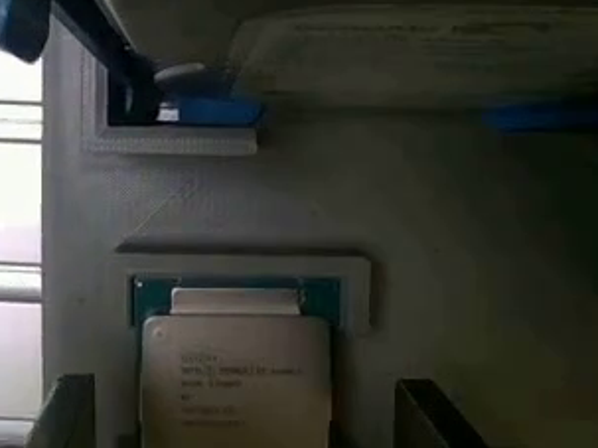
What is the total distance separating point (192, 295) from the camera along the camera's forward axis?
0.173 m

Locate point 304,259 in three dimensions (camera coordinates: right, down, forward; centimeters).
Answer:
(0.1, 0.8, 17.7)

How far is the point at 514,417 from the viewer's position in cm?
19.7

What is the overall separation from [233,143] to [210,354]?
0.054 m

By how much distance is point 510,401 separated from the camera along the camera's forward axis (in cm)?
19.6

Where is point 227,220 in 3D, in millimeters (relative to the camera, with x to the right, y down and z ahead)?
(-17, -1, 181)

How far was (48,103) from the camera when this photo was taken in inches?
6.83

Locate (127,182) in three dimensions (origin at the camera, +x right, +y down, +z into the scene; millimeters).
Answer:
(-40, -10, 177)

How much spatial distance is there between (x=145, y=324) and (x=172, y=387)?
15 mm

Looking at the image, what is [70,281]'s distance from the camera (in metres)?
0.178

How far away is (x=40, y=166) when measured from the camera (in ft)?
0.578

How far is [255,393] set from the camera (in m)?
0.174

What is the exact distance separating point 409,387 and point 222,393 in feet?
0.151

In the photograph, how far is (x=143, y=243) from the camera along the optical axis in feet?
0.586

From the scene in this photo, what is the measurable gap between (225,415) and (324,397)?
22mm

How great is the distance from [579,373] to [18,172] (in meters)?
0.142

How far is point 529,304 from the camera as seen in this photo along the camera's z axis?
0.193 metres
